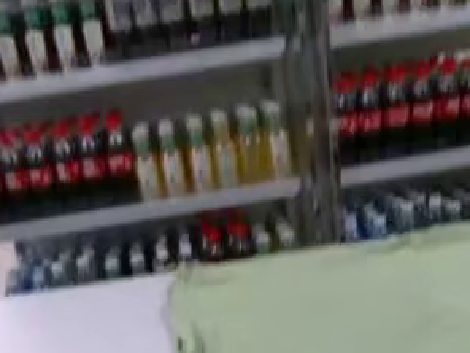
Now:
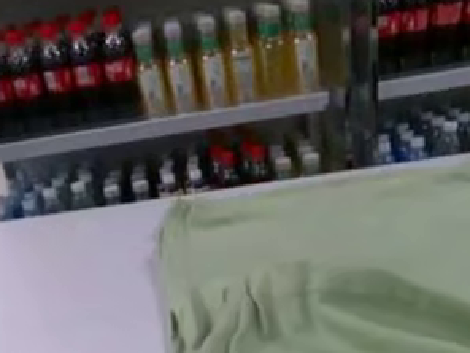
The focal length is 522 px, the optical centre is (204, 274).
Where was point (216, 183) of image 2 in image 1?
[205, 257]
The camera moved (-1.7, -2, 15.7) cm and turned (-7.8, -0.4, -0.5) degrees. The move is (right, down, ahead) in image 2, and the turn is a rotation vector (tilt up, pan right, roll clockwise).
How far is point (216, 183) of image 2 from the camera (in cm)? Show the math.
Same point in image 1: (205, 257)
Lens distortion: small
Without the rotation = (205, 257) rotated by (7.8, 0.4, 0.5) degrees = (209, 185)
Parallax in x = 209 − 216 = -7 px, too small to triangulate
Depth by eye ≈ 133.8 cm
